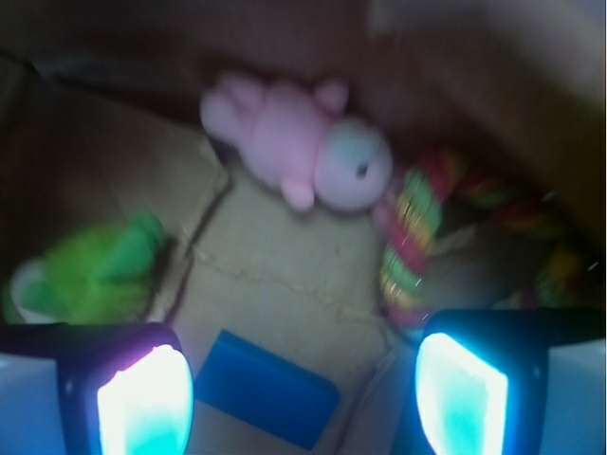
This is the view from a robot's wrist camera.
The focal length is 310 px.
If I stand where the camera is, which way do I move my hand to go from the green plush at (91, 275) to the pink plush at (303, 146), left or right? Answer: right
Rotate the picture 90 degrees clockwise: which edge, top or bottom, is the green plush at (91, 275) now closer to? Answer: top
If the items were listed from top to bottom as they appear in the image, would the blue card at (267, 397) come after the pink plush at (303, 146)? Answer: yes
